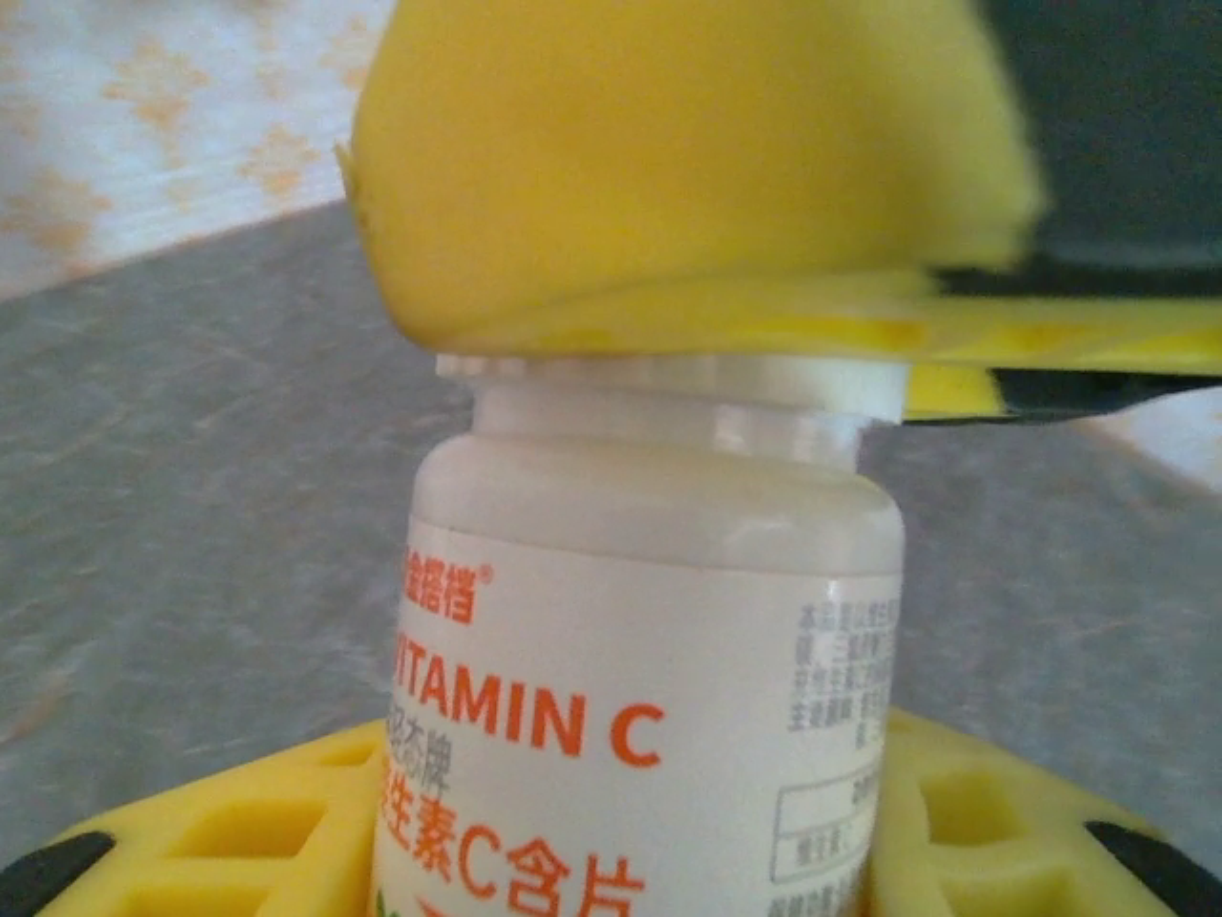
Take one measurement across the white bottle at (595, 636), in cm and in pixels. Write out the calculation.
Real size ≈ 4.2 cm
Opposite edges: (402, 624), (892, 656)
Size in the image = sqrt((892 - 402)^2 + (656 - 624)^2) = 491 px
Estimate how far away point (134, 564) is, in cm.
32.8
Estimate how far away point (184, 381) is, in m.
0.410
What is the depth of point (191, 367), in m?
0.418
